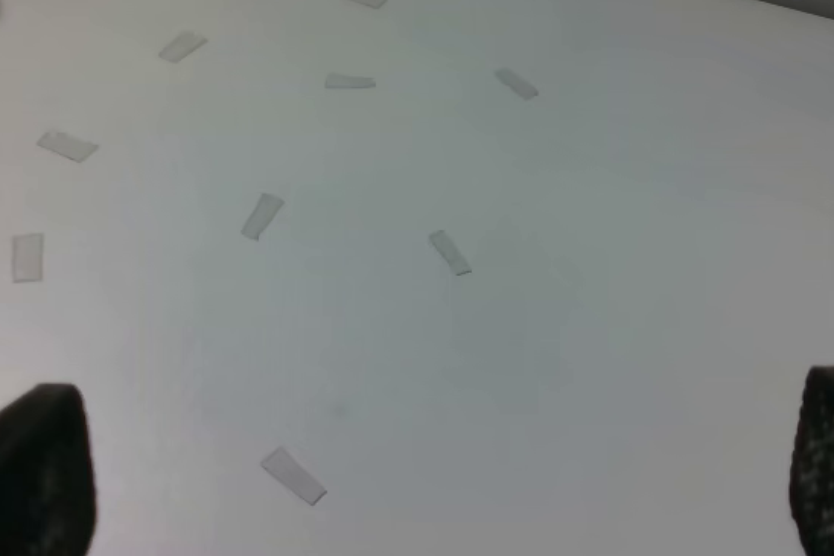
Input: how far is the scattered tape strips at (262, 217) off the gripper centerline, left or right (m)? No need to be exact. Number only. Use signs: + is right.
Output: -0.07
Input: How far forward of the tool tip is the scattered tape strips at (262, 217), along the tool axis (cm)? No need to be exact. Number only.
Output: 36
